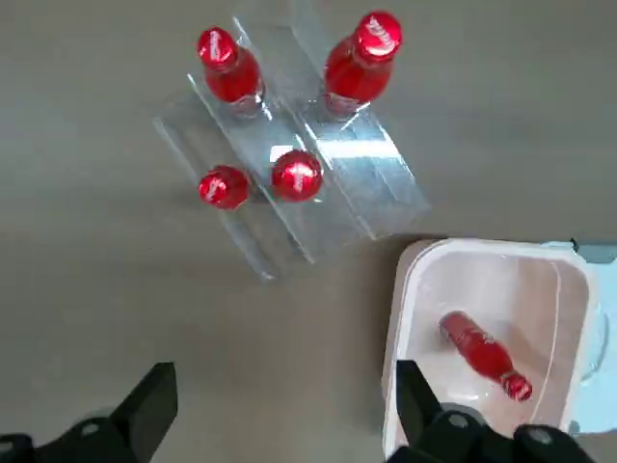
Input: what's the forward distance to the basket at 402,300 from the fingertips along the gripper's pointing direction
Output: 11.7 inches
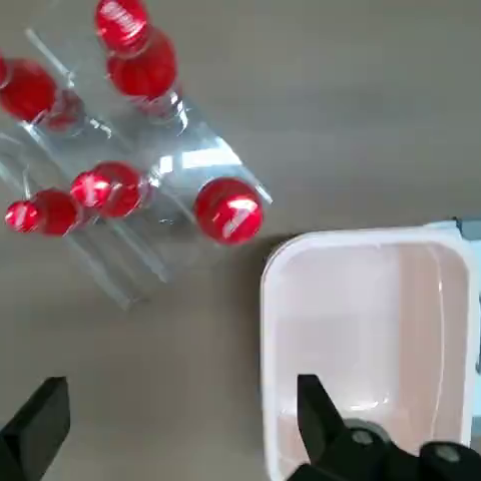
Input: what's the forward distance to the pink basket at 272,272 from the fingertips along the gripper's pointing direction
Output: 10.4 inches
